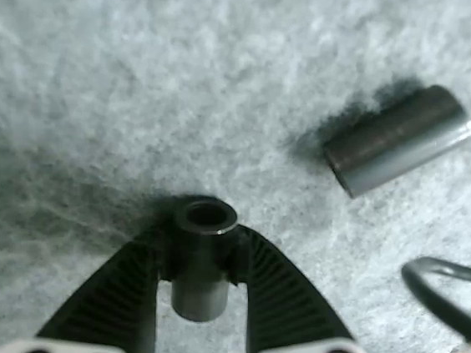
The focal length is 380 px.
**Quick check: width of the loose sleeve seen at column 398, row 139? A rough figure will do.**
2 cm

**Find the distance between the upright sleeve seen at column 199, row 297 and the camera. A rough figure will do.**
11 cm

